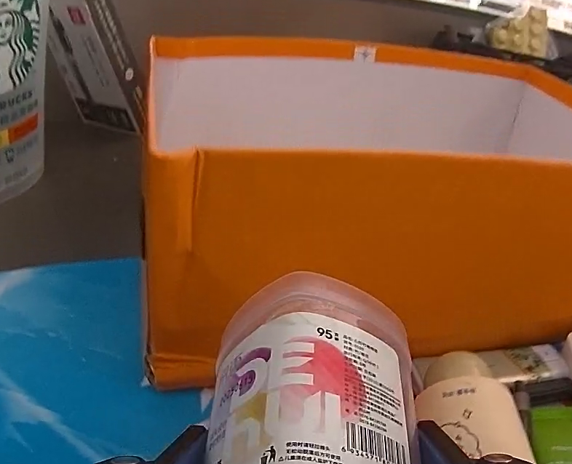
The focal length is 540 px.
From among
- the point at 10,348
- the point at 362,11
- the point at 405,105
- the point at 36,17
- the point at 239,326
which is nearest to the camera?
the point at 239,326

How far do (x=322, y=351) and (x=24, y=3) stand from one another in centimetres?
29.9

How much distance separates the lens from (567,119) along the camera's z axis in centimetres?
35.4

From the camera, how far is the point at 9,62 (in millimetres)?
306

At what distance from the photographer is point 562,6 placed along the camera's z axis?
522mm

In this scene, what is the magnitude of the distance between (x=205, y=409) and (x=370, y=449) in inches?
4.49

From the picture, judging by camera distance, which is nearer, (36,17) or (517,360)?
(517,360)

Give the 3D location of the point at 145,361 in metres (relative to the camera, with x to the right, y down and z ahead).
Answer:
(-0.057, 0.051, 0.209)

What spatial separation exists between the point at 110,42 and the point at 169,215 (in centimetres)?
27.1

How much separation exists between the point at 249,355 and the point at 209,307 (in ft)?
0.203

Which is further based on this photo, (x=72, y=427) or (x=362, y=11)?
(x=362, y=11)

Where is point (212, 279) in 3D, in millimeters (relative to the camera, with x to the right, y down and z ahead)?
(-26, 16, 190)

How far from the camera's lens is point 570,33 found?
1.774 feet

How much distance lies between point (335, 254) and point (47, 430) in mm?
133

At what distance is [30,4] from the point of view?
0.302 m

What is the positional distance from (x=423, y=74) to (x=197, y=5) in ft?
0.727

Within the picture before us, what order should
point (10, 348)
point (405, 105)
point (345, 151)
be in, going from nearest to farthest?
point (345, 151)
point (10, 348)
point (405, 105)

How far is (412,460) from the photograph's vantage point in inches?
4.65

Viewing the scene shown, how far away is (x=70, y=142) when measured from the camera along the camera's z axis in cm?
44.3

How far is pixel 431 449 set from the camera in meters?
0.114

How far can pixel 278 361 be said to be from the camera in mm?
130

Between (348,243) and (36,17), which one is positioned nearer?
(348,243)

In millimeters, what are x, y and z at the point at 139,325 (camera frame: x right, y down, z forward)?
(-70, 43, 250)
